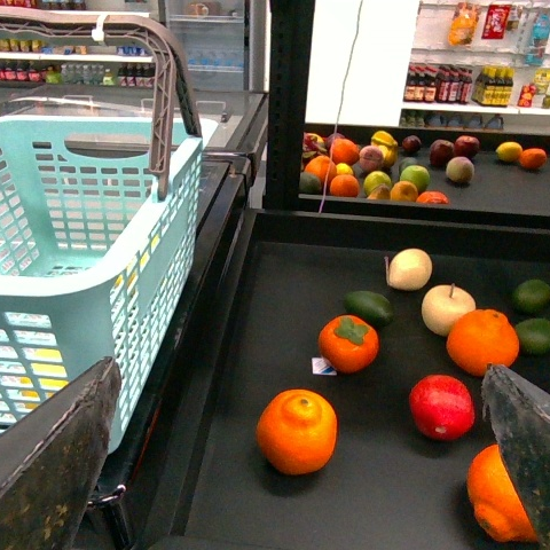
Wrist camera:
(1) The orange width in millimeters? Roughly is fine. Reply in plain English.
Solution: From the image, the width of the orange is estimated at 90 mm.
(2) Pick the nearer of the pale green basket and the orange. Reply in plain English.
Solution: In the comparison between the pale green basket and the orange, the closer to the camera is the orange.
